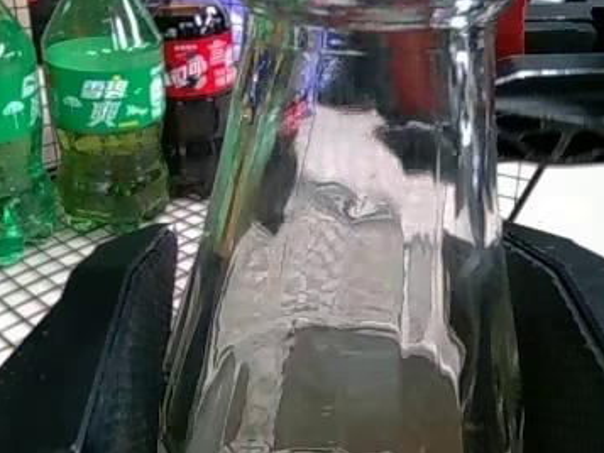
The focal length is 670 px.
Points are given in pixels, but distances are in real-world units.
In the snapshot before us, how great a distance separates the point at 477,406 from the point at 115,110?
29.6cm

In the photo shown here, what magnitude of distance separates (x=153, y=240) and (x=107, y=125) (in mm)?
269

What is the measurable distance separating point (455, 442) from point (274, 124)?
4.1 centimetres

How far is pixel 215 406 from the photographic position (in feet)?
0.254

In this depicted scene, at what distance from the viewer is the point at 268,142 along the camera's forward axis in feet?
0.257

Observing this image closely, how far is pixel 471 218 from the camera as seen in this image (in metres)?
0.076

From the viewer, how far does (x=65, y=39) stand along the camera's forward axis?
0.325 m

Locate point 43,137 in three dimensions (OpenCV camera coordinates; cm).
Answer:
(-13.7, -4.7, 34.7)

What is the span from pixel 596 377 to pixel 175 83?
1.129 ft

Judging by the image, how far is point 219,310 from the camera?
7.8cm

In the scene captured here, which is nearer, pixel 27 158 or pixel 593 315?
pixel 593 315

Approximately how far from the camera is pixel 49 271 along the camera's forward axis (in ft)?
1.126

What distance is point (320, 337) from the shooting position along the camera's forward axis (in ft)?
0.248

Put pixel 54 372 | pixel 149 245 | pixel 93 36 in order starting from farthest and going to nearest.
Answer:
pixel 93 36 > pixel 149 245 > pixel 54 372

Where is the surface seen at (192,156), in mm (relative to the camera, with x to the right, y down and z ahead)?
(-68, -44, 412)

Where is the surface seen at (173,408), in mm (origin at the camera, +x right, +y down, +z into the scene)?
(-16, 22, 82)

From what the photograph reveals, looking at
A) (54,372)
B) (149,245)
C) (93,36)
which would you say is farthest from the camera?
(93,36)

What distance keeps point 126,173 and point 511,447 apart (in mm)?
311

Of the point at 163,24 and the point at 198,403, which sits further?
the point at 163,24

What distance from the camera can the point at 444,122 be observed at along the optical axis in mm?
75

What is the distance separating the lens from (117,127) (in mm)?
342

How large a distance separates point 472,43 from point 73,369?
5.5cm

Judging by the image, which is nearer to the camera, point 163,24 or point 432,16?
point 432,16
